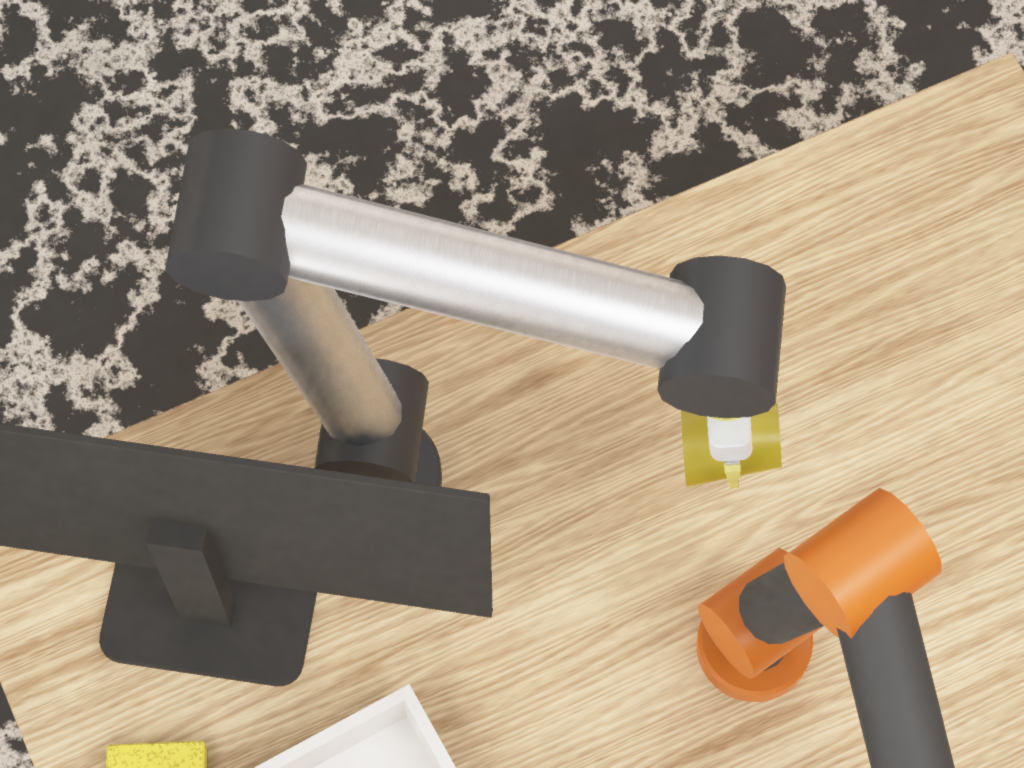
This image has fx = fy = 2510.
more remote of pixel x=155, y=79 and the monitor @ x=236, y=546: Pixel x=155, y=79
more remote of pixel x=209, y=594 and pixel x=45, y=421: Pixel x=45, y=421
more remote of pixel x=367, y=132 and pixel x=816, y=538: Pixel x=367, y=132
measured depth of pixel x=1018, y=763: 2.63 m
point-to-point distance the monitor @ x=236, y=546–pixel x=1018, y=763: 0.85 m
sensor-to-pixel x=770, y=604 distance: 2.38 m
dist pixel x=155, y=79 to pixel x=45, y=421: 0.54 m
